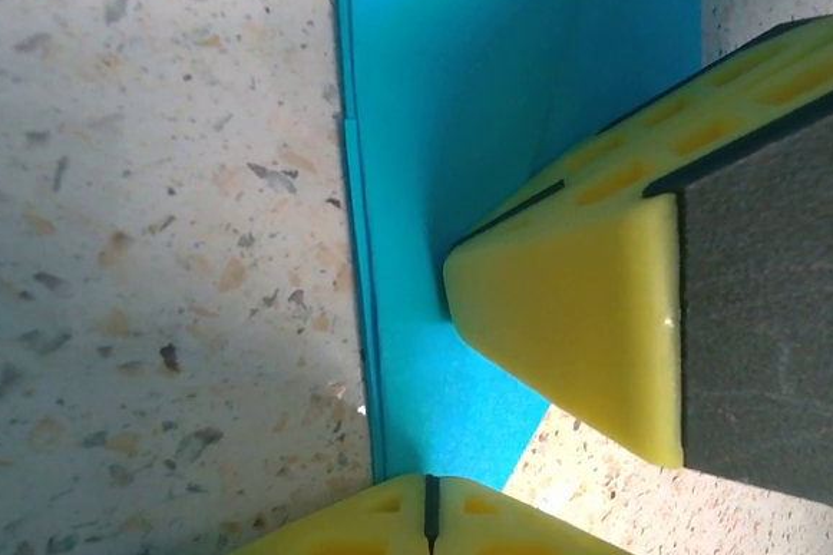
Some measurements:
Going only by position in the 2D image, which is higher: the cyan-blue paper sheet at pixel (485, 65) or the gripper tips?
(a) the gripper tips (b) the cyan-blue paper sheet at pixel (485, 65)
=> b
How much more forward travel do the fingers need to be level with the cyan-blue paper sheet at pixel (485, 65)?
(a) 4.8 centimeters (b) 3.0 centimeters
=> b
